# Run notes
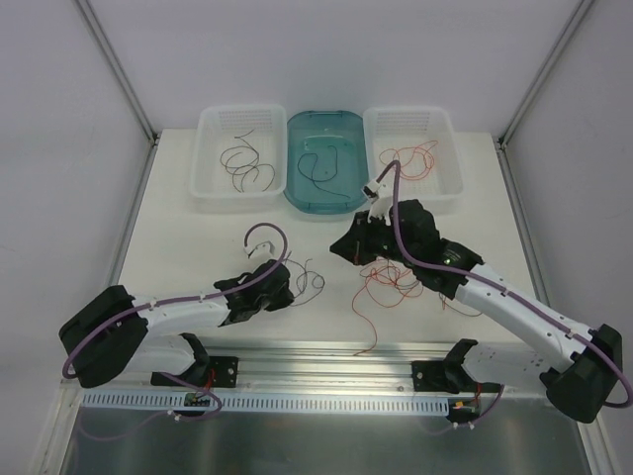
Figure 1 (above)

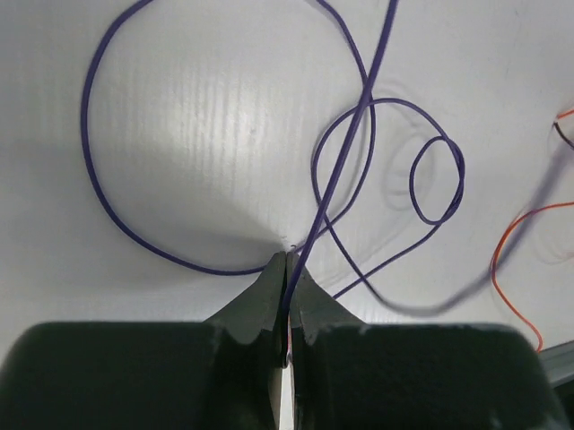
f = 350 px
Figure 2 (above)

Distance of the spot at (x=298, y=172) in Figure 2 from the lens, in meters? 0.145 m
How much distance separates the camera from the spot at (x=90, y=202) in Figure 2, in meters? 0.117 m
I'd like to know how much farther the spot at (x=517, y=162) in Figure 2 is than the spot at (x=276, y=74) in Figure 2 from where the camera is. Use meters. 0.072 m
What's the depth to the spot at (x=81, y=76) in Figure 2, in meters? 0.106 m
